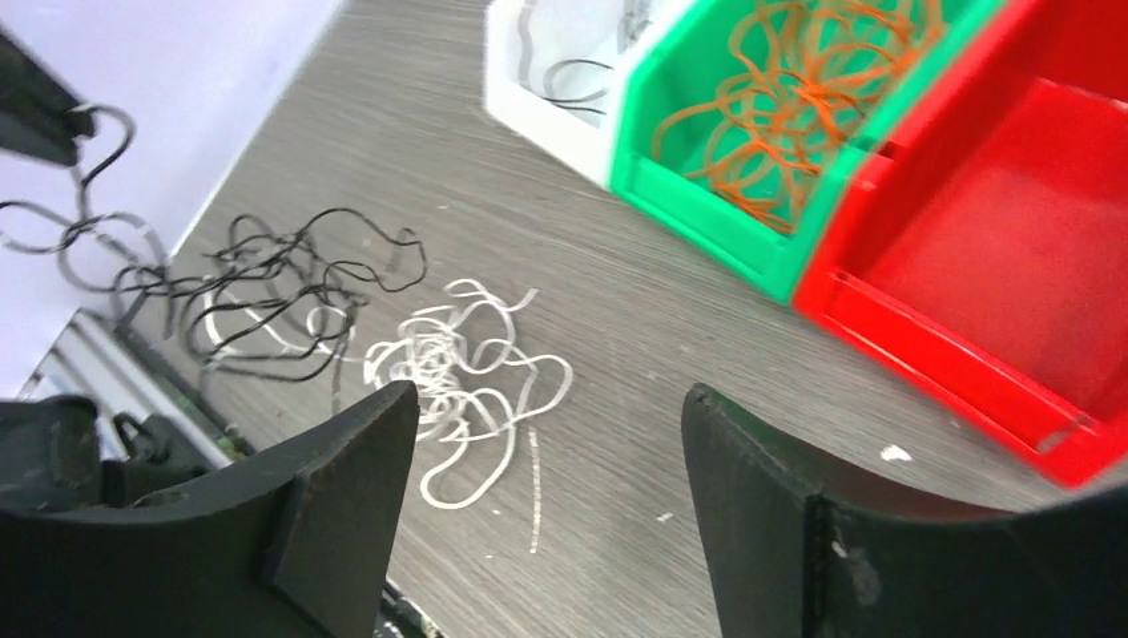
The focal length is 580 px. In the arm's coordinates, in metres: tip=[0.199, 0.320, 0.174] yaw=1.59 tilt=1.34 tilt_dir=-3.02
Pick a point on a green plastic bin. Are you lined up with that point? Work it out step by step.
Green plastic bin: at (687, 65)
Going straight down, the gripper lands at: (684, 491)
Offset right in the picture ≈ 0.038 m
Offset up in the picture ≈ 0.197 m
Picture right, in the arm's axes = (cos(yaw), sin(yaw)) = (cos(1.59), sin(1.59)) = (-0.019, 1.000)
Picture up, in the arm's axes = (-sin(yaw), cos(yaw)) = (-1.000, -0.019)
Move = offset right × picture right + offset up × picture up = 0.038 × (-0.019, 1.000) + 0.197 × (-1.000, -0.019) = (-0.198, 0.034) m
Goal = tip + move = (0.199, 0.320) + (-0.198, 0.034) = (0.001, 0.354) m
Distance to move = √((-0.198)² + 0.034²) = 0.201 m
Lined up (within 0.02 m)? 0.201 ≥ 0.02, so no
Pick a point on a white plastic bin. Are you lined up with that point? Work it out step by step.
White plastic bin: at (600, 32)
Going straight down, the gripper lands at: (684, 491)
Offset right in the picture ≈ -0.021 m
Offset up in the picture ≈ 0.310 m
Picture right, in the arm's axes = (cos(yaw), sin(yaw)) = (cos(1.59), sin(1.59)) = (-0.019, 1.000)
Picture up, in the arm's axes = (-sin(yaw), cos(yaw)) = (-1.000, -0.019)
Move = offset right × picture right + offset up × picture up = -0.021 × (-0.019, 1.000) + 0.310 × (-1.000, -0.019) = (-0.310, -0.027) m
Goal = tip + move = (0.199, 0.320) + (-0.310, -0.027) = (-0.111, 0.293) m
Distance to move = √((-0.310)² + (-0.027)²) = 0.311 m
Lined up (within 0.02 m)? 0.311 ≥ 0.02, so no
